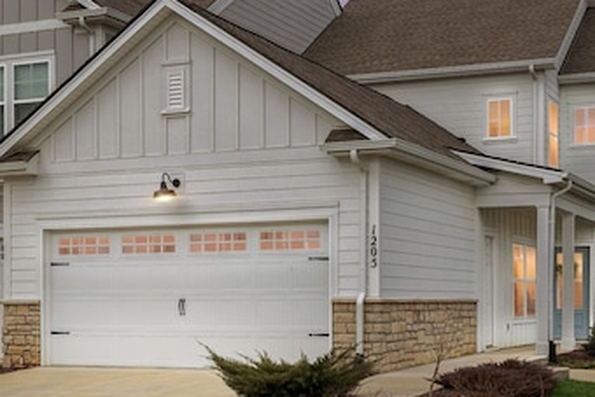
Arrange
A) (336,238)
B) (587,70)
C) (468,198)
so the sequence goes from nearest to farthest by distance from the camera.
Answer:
(336,238) → (468,198) → (587,70)

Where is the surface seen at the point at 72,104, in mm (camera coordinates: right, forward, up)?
(-3816, 18667, 1596)

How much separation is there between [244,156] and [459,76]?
7.90 meters

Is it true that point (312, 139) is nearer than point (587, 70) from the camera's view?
Yes

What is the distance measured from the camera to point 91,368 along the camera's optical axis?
18352 mm

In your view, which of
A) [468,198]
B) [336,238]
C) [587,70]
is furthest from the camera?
[587,70]

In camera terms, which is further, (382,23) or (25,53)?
(382,23)

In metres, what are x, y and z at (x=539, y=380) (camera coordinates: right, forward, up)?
(3.20, 13.98, -2.40)

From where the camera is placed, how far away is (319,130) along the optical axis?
16900mm

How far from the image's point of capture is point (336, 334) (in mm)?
16437

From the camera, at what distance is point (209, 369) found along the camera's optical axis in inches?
679

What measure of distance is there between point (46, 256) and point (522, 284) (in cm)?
1031

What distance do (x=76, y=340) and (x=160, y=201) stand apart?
2965 mm

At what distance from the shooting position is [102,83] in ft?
60.4

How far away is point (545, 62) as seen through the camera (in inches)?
891

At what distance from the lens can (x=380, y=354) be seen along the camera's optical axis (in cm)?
1642

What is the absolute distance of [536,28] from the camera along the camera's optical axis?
24.3 m

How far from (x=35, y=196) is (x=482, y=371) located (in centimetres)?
888

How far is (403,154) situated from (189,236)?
12.7 feet

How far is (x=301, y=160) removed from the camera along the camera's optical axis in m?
17.0

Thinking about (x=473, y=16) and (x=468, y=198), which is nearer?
(x=468, y=198)

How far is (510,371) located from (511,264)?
8.66 meters

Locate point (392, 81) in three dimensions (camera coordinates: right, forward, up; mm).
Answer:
(2162, 24501, 2646)
